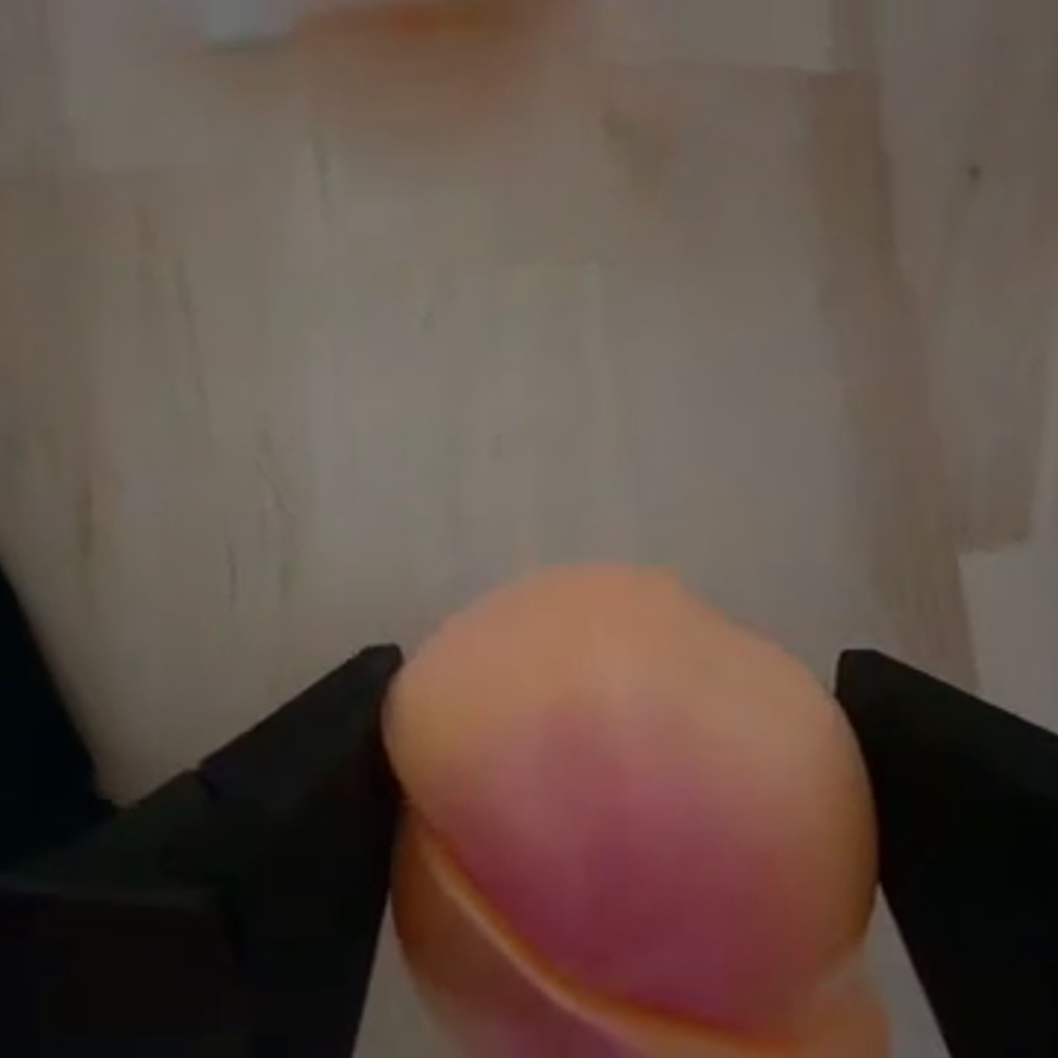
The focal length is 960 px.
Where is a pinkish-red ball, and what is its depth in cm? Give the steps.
Pixel: (624, 794)
Edges: (399, 829), (874, 802)
Size in pixels = sqrt((874 - 399)^2 + (829 - 802)^2) = 476 px
Physical size: about 4.4 cm
Distance = focal length * physical size / size in pixels = 960 * 4.4 / 476 = 8.9 cm
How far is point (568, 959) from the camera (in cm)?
8.2
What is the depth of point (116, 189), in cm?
12.8
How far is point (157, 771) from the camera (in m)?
0.12
